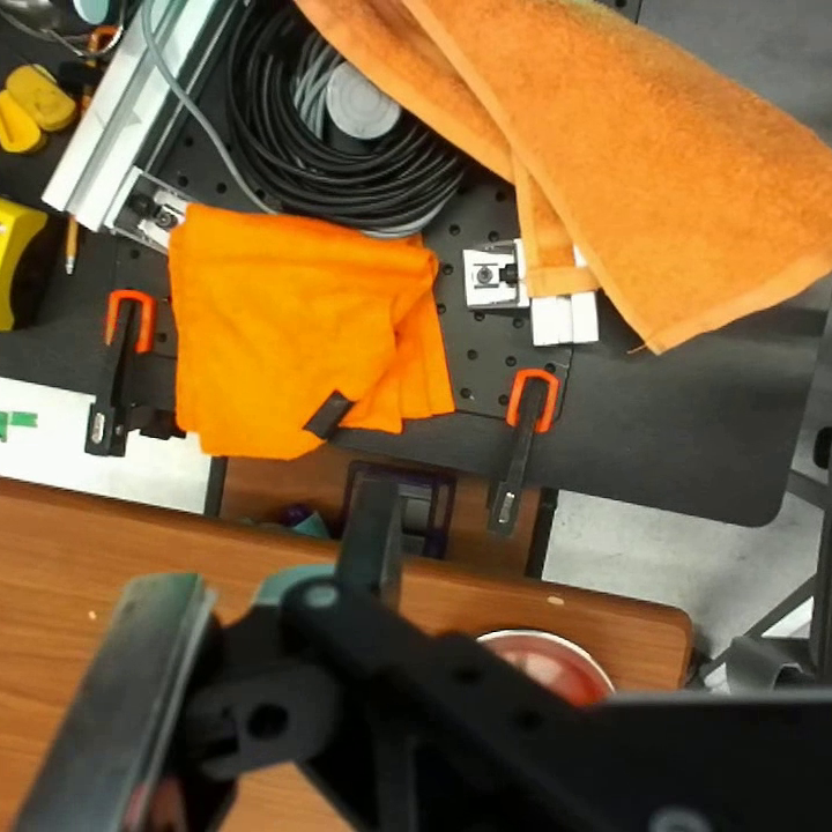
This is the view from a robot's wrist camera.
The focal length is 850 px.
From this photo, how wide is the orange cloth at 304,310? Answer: 164 mm
